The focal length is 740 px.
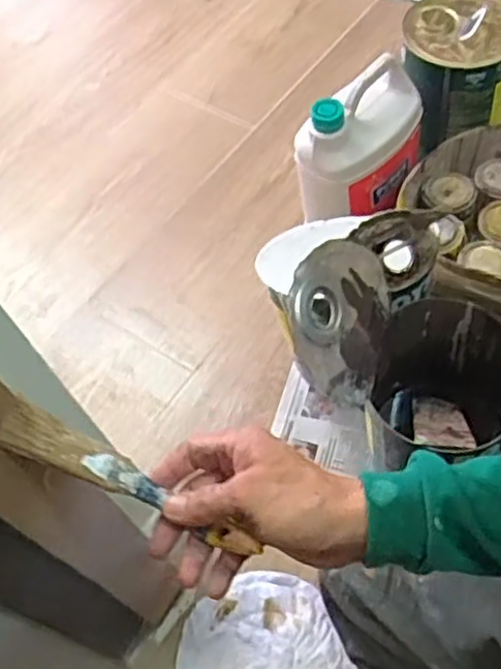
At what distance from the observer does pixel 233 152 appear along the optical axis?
3.963ft

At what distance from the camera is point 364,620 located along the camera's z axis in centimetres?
72.0

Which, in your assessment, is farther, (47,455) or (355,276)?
(355,276)

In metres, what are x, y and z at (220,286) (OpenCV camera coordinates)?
(-0.042, -0.071, 1.082)

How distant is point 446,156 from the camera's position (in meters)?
1.026

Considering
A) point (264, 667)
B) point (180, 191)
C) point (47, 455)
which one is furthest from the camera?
point (180, 191)

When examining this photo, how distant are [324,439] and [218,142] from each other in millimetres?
573

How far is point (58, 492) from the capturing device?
0.537 metres

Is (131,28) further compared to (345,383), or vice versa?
(131,28)

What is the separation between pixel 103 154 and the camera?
1.195 meters

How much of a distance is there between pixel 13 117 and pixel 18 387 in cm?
101.1

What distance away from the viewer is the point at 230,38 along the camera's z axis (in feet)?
4.588

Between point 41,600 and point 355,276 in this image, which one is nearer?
point 41,600

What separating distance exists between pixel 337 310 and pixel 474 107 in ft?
1.624

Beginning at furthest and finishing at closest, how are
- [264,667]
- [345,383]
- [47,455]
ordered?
[264,667] → [345,383] → [47,455]

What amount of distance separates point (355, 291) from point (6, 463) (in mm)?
375

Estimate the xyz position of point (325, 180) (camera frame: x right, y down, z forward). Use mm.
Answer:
(98, -199, 937)

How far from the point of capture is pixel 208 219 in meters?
1.159

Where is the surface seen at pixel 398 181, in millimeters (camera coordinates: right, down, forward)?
(200, -207, 975)

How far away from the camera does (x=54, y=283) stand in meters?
1.079

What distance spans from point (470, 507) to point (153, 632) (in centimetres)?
54.9

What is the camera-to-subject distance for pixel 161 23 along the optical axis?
4.509 feet

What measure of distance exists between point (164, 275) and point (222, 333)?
154mm
